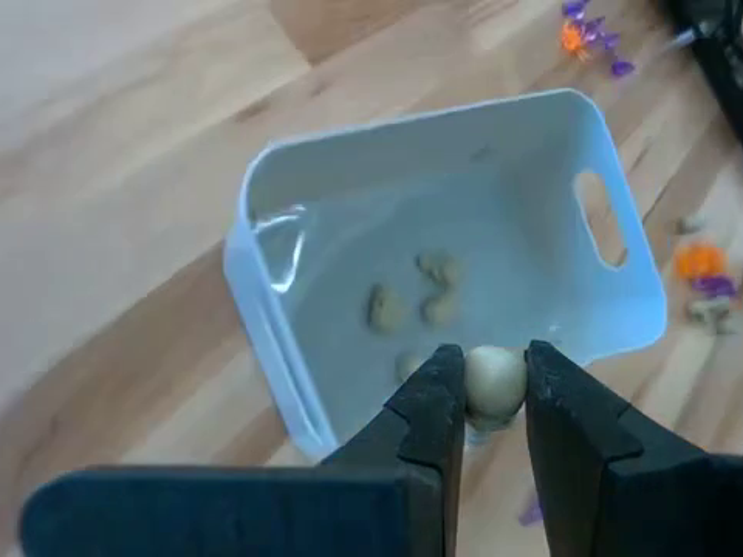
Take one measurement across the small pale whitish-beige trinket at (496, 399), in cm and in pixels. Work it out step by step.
True span ≈ 1.6 cm
Edge pixels: (496, 347), (496, 429)
Span in the image = 429 - 347 = 82 px
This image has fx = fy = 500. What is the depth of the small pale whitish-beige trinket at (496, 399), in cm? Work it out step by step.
Distance = focal length × true span / span in the image = 500 × 1.6 / 82 = 9.8 cm
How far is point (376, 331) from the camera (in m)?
0.26
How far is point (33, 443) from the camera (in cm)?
18.0
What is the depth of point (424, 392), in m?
0.08
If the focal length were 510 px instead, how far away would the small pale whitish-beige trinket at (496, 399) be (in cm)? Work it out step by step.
Distance = focal length × true span / span in the image = 510 × 1.6 / 82 = 10.0 cm
